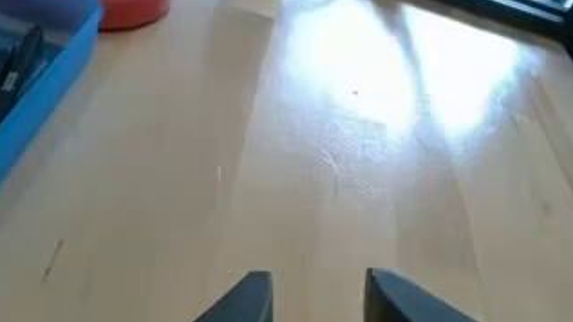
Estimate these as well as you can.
The distance from the camera to the spot at (460,93) is 19.7 inches.
The spot at (505,261) and the spot at (447,136) are 4.8 inches apart.
In this image, the spot at (447,136) is behind the spot at (102,167) by roughly 5.6 inches.
The z-distance from the camera to the spot at (282,127) is 14.7 inches.
Taking depth into account, the spot at (102,167) and the spot at (460,93) are 12.7 inches apart.
